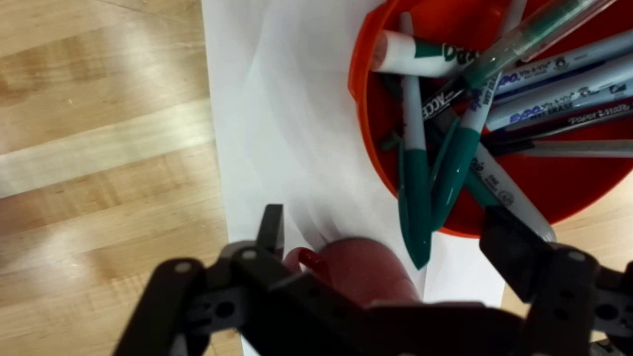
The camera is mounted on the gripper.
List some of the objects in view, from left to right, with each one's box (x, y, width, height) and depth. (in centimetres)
white paper sheet: [203, 0, 300, 306], 23.5 cm
red mug: [283, 238, 137, 69], 22.9 cm
red plastic bowl: [349, 0, 284, 238], 18.1 cm
black pen: [481, 98, 152, 54], 17.6 cm

